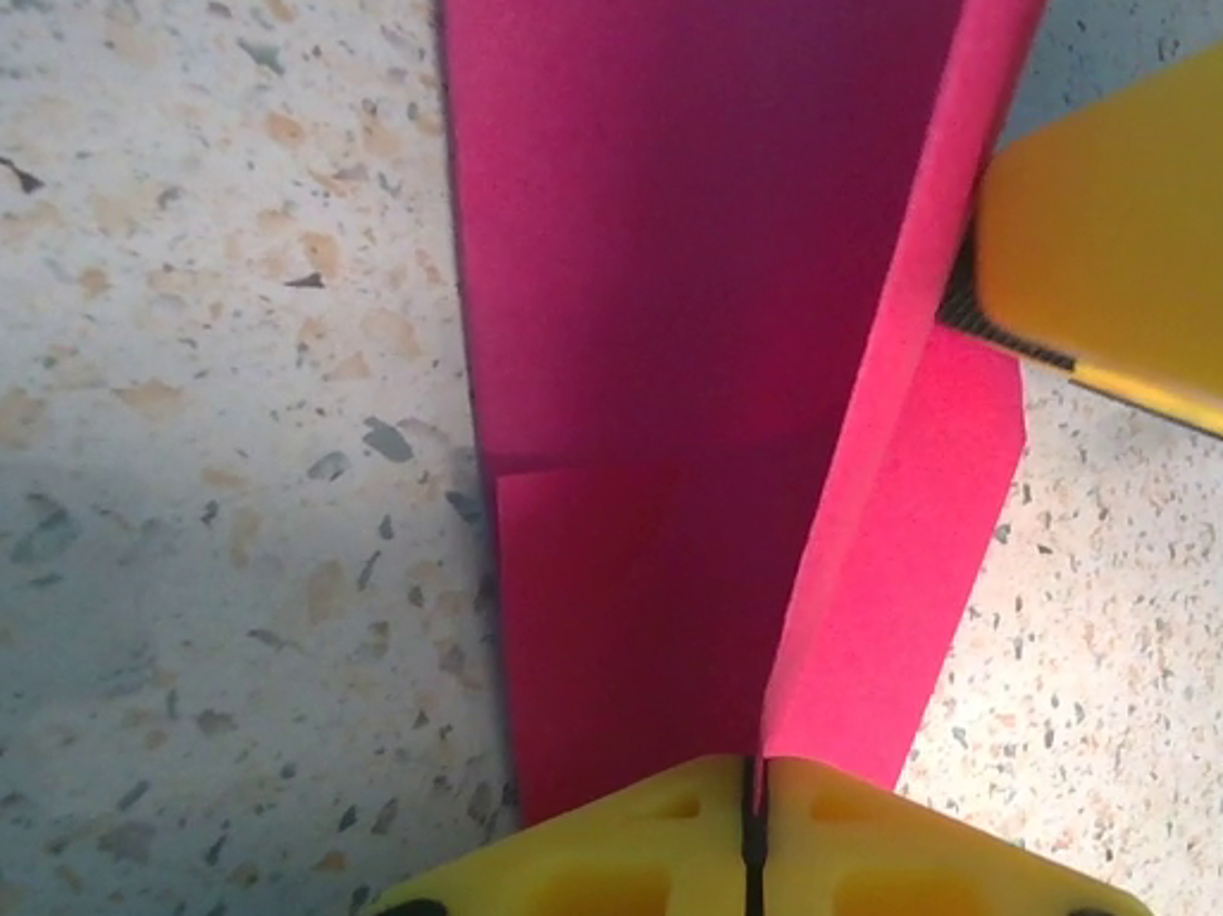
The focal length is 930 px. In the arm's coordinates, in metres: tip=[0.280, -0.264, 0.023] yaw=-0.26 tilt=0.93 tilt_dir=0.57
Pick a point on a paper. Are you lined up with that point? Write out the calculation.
Paper: pixel (692, 82)
Spot straight below the gripper: (673, 785)
Offset right in the picture ≈ -0.004 m
Offset up in the picture ≈ 0.081 m
Picture right, in the arm's axes = (cos(yaw), sin(yaw)) = (cos(-0.26), sin(-0.26)) = (0.966, -0.257)
Picture up, in the arm's axes = (-sin(yaw), cos(yaw)) = (0.257, 0.966)
Move = offset right × picture right + offset up × picture up = -0.004 × (0.966, -0.257) + 0.081 × (0.257, 0.966) = (0.017, 0.079) m
Goal = tip + move = (0.280, -0.264) + (0.017, 0.079) = (0.297, -0.185) m
Length of the move = √(0.017² + 0.079²) = 0.081 m
Lined up (within 0.02 m)? 0.081 ≥ 0.02, so no
